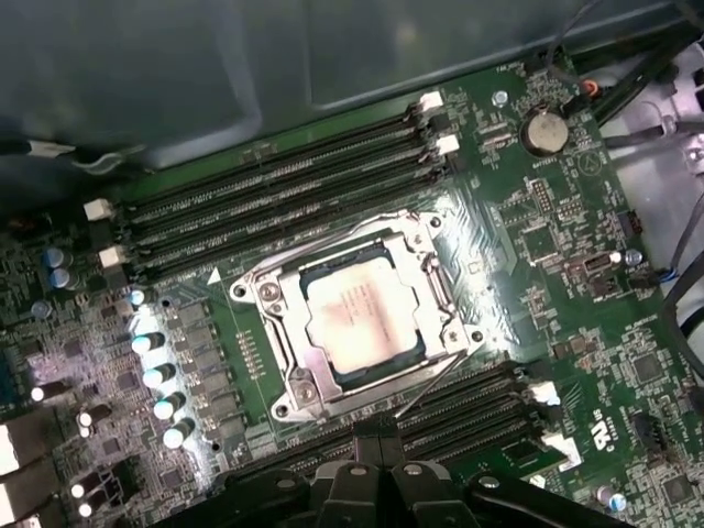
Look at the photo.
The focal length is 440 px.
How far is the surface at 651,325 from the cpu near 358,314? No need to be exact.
Approximately 145 mm
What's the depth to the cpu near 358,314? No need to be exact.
Approximately 190 mm
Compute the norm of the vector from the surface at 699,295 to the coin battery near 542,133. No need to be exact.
Approximately 122 mm
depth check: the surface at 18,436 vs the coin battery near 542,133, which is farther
The coin battery near 542,133
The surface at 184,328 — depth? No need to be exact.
Approximately 188 mm
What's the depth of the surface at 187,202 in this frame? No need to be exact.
Approximately 193 mm
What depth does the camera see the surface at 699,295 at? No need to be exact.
Approximately 226 mm
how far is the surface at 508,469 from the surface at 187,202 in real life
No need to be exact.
Approximately 175 mm
